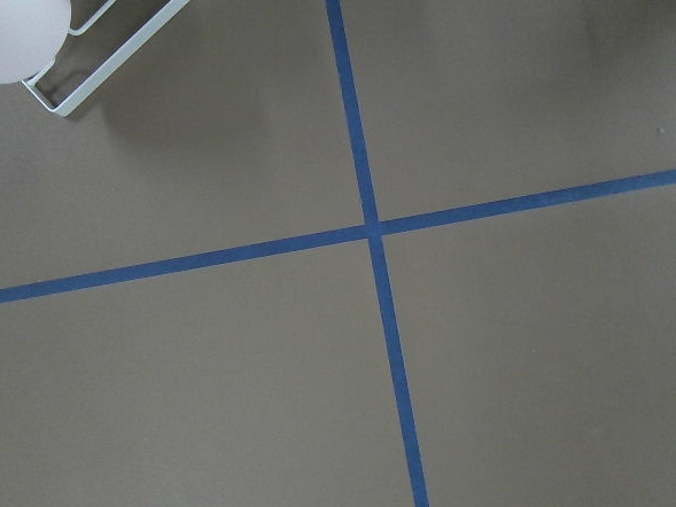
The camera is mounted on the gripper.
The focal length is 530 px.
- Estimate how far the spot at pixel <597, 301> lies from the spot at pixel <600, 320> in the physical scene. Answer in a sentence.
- The actual distance between the spot at pixel <600, 320> and the spot at pixel <597, 301> is close to 14 mm.
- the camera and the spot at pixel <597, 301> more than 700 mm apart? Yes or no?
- No
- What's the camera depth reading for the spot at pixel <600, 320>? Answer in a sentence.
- From where the picture was taken, the spot at pixel <600, 320> is about 367 mm away.
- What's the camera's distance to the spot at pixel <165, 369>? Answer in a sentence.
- The camera is separated from the spot at pixel <165, 369> by 386 mm.
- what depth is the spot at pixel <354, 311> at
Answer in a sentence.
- Looking through the camera, the spot at pixel <354, 311> is about 378 mm away.
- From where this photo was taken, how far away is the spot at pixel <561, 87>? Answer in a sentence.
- The estimated depth of the spot at pixel <561, 87> from the camera is 369 mm.
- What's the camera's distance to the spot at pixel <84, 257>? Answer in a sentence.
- The spot at pixel <84, 257> appears at a camera distance of 389 mm.
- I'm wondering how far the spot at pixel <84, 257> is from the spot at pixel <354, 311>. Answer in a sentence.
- Going straight from the spot at pixel <354, 311> to the spot at pixel <84, 257> covers 199 mm.
